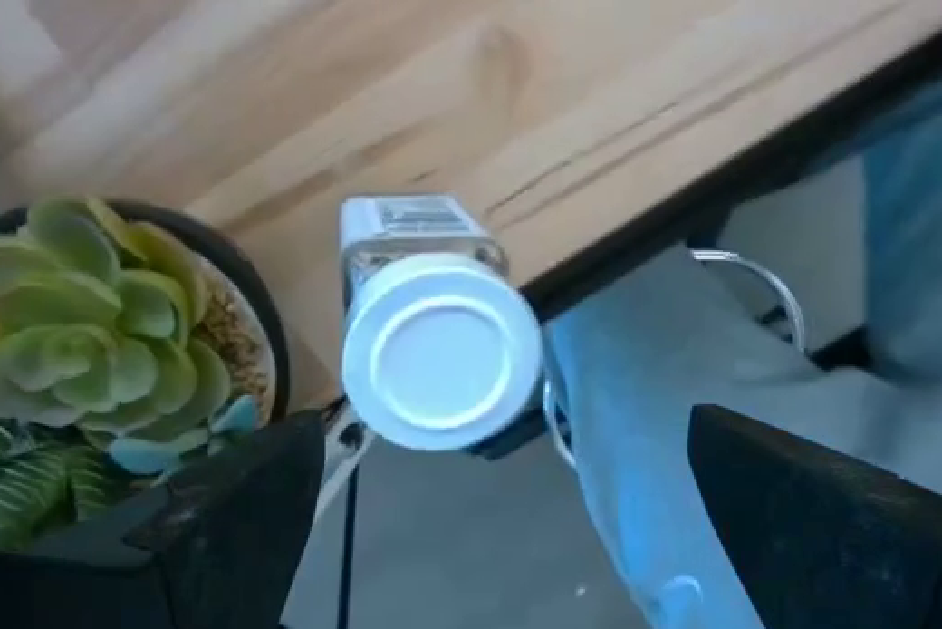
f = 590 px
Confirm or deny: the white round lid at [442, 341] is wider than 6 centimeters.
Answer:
no
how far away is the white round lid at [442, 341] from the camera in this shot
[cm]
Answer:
12.6
